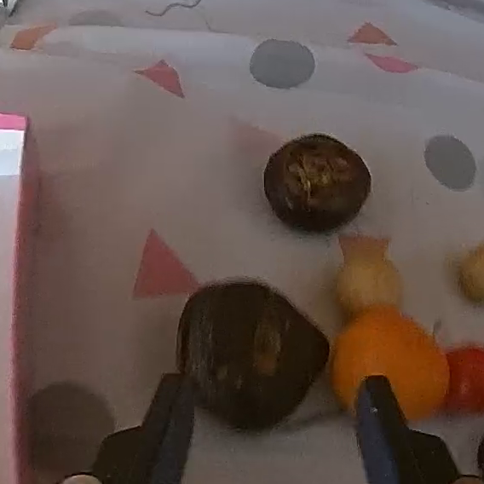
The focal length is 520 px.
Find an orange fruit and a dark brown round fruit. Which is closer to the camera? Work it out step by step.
Orange fruit: at (383, 342), depth ≈ 16.0 cm
Dark brown round fruit: at (316, 184), depth ≈ 19.8 cm
Compare the depths: 16.0 < 19.8
Closer: orange fruit
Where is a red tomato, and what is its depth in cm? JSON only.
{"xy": [477, 372], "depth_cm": 17.0}
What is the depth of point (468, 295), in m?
0.218
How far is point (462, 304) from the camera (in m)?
0.215
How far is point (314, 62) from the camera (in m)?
0.238
